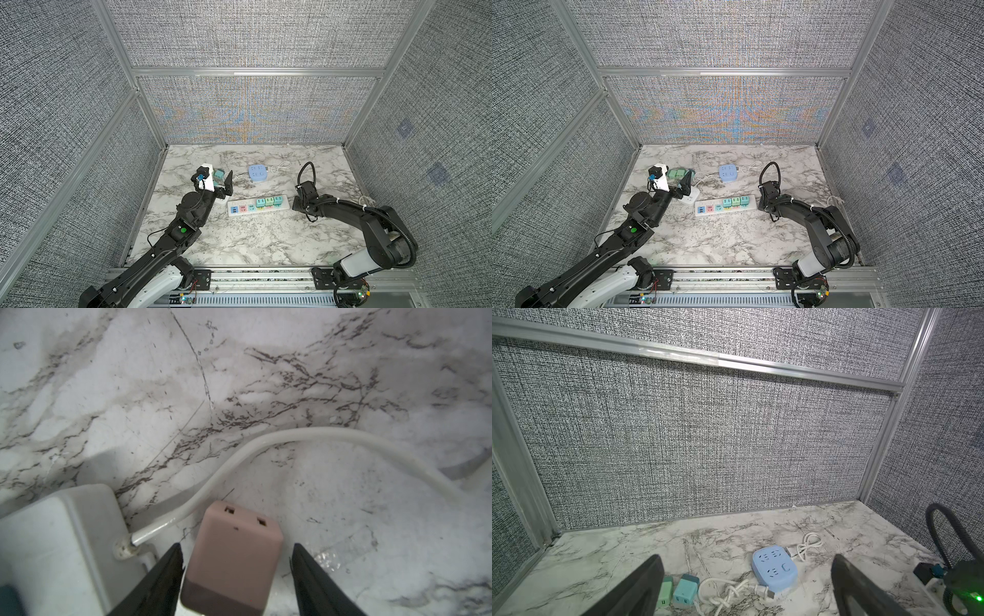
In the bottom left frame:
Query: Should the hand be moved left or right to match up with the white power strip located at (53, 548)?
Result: Left.
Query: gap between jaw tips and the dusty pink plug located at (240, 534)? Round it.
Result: 2 centimeters.
